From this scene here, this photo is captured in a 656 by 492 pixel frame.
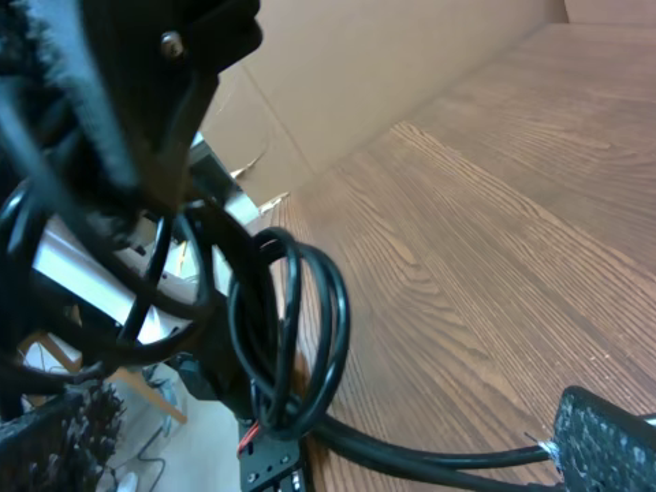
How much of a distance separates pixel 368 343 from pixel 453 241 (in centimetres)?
17.6

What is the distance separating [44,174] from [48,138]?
10 millimetres

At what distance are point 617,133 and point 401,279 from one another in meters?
0.337

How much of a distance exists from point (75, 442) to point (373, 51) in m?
0.941

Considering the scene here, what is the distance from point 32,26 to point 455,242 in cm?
52.6

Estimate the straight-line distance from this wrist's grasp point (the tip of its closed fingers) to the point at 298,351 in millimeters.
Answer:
495

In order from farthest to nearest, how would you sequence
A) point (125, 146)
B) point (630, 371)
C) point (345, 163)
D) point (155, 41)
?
point (345, 163) > point (630, 371) > point (155, 41) > point (125, 146)

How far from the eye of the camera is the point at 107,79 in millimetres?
92

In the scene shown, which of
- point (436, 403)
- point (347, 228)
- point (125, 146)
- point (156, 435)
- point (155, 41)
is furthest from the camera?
point (156, 435)

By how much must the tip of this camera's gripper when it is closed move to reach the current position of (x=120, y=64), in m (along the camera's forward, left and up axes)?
(0.002, 0.048, 0.074)

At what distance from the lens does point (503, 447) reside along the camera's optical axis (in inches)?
13.81

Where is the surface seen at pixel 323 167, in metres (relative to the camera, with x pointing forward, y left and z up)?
(0.994, 0.010, 0.176)

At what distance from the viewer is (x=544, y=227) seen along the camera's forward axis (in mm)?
504

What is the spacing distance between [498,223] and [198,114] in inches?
19.32

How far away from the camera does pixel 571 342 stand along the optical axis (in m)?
0.385

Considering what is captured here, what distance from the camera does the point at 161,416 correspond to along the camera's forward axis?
2142 mm

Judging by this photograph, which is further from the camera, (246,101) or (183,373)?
(246,101)

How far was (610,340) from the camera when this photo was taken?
367mm

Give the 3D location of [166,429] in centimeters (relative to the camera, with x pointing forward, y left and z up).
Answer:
(205.0, 73.9, -84.1)

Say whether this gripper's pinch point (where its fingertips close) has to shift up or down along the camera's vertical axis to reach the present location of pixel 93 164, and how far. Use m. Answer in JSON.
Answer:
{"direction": "up", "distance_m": 0.052}

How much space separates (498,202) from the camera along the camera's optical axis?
1.904 ft

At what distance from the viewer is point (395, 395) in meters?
0.446

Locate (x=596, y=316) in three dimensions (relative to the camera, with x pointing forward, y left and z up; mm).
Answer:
(389, -242, -63)

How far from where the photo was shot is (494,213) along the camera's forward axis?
0.569m

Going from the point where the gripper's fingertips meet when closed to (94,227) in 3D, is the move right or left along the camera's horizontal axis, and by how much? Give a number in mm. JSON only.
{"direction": "left", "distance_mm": 50}

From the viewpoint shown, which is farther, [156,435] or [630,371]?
[156,435]

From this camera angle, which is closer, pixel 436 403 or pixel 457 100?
pixel 436 403
